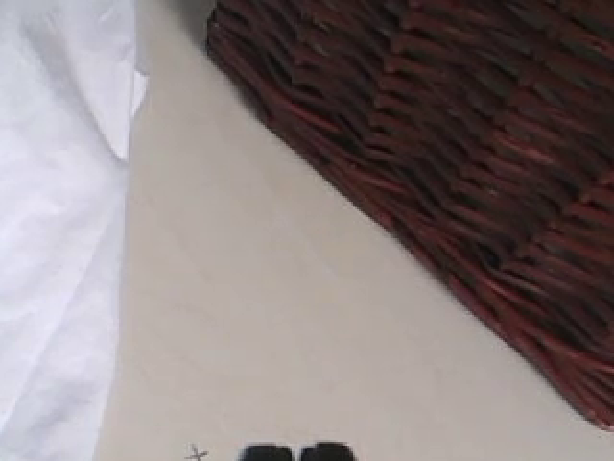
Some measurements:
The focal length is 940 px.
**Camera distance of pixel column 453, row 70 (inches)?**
13.1

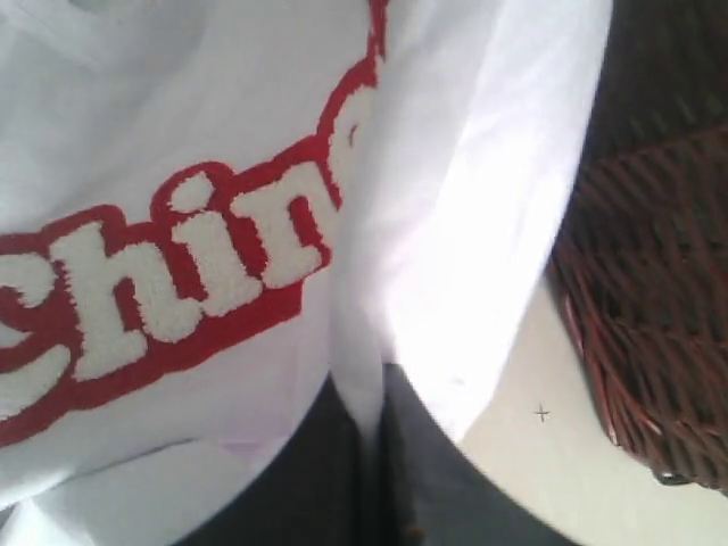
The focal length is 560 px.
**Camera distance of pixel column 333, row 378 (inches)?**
4.2

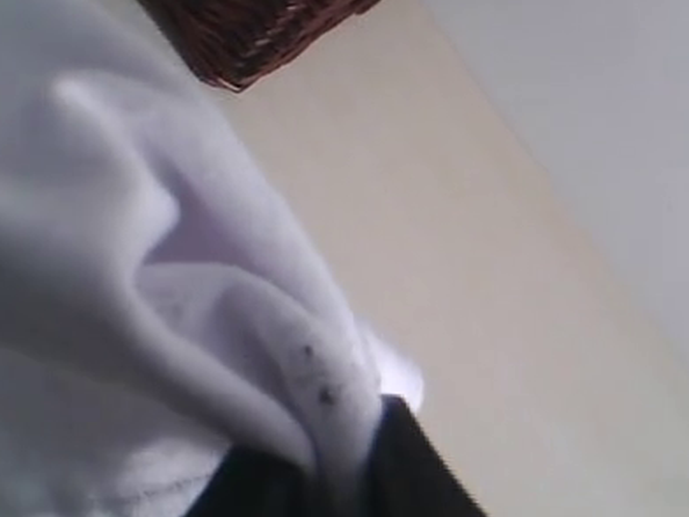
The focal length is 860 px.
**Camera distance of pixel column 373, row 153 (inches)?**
26.1

